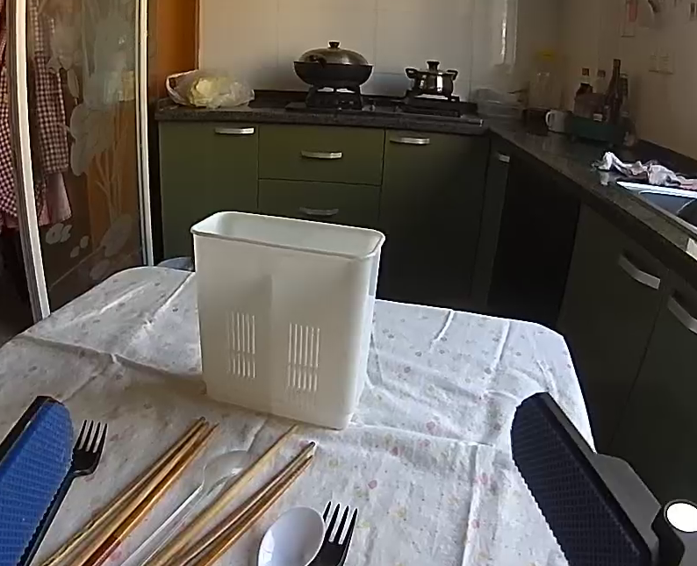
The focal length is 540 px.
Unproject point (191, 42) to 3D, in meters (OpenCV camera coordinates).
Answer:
(-0.694, -1.094, 2.216)

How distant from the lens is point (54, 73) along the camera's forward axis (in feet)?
3.939

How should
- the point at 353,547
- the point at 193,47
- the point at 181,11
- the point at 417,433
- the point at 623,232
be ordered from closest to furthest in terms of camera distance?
the point at 353,547 < the point at 417,433 < the point at 623,232 < the point at 181,11 < the point at 193,47

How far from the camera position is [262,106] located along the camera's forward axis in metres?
2.032

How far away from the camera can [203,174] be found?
199.0cm

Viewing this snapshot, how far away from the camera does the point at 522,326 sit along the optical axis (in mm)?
629

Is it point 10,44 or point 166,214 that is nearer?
point 10,44

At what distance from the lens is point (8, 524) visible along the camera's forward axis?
75 mm

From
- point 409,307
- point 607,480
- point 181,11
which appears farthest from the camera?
point 181,11

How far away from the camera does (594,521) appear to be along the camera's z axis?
8.2cm

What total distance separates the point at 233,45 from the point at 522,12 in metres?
1.362

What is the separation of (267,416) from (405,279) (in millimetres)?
1737

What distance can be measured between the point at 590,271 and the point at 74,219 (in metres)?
1.353

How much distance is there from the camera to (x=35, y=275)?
1.200m

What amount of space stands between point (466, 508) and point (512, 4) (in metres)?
2.425

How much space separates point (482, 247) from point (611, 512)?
198.0cm

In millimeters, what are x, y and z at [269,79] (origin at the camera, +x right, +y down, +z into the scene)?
(-351, -931, 2339)

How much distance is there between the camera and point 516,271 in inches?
61.98

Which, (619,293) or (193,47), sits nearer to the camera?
(619,293)

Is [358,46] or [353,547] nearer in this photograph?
[353,547]

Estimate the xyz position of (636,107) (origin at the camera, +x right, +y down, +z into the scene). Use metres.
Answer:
(1.088, -0.625, 1.731)

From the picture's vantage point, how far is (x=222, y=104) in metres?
1.965

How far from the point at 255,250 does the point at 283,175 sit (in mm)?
1654
